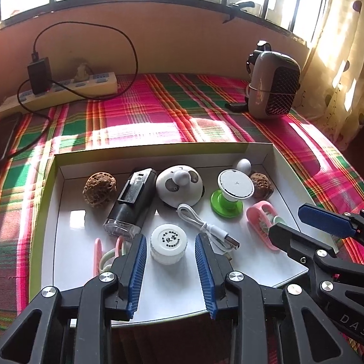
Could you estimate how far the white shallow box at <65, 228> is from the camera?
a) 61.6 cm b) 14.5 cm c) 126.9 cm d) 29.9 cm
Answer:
b)
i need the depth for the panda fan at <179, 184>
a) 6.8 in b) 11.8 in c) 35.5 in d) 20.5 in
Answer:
a)
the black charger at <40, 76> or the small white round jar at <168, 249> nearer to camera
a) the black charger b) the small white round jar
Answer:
b)
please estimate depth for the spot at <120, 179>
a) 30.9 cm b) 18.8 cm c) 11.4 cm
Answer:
b)
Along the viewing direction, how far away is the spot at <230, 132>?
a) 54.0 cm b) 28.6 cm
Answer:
b)
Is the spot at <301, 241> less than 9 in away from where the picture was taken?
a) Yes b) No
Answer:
a)
